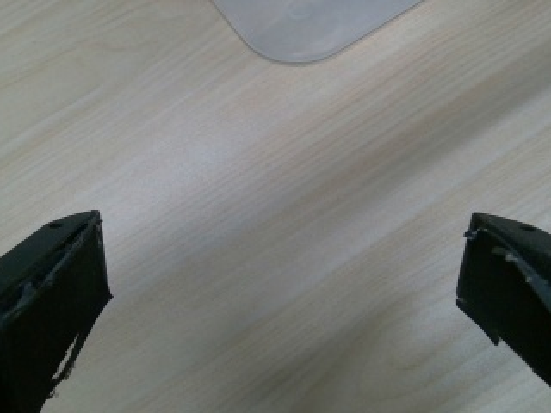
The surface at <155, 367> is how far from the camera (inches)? about 5.1 inches
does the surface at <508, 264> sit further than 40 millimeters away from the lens yes
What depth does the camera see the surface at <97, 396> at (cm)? about 12.8 centimeters
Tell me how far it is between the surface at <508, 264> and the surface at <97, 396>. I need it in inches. about 5.3 inches
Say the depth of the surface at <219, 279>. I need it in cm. about 13.8 centimeters
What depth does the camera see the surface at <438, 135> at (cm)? about 15.1 centimeters
